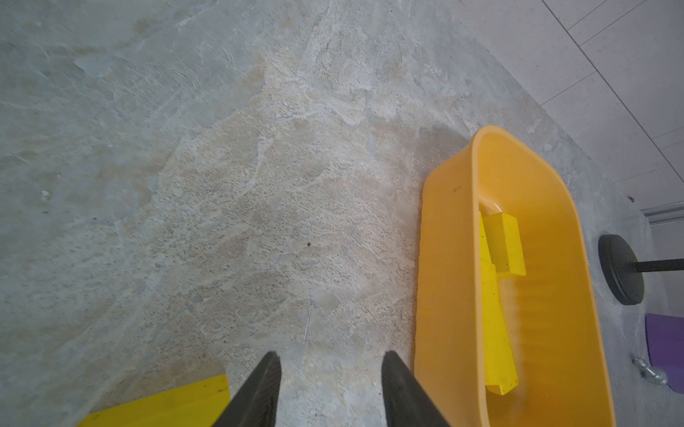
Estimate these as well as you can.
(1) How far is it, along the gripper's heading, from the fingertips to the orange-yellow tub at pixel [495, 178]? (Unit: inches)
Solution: Moving straight along its axis, the tool tip reaches the level of the orange-yellow tub at pixel [495, 178] after 7.3in.
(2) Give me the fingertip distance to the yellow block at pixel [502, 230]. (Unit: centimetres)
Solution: From the fingertips, the distance to the yellow block at pixel [502, 230] comes to 22.6cm.
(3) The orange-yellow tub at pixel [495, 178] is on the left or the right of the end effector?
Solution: The lateral correction needed for the orange-yellow tub at pixel [495, 178] is to the right.
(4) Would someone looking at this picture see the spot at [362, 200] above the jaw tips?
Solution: Yes.
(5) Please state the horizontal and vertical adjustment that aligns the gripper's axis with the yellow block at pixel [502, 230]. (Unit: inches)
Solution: To center the yellow block at pixel [502, 230] on the tool axis, the gripper moves 6.7in to the right and 1.0in down.
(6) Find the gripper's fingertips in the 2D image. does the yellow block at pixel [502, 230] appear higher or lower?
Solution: In the 2D image, the yellow block at pixel [502, 230] appears higher than the gripper's fingertips.
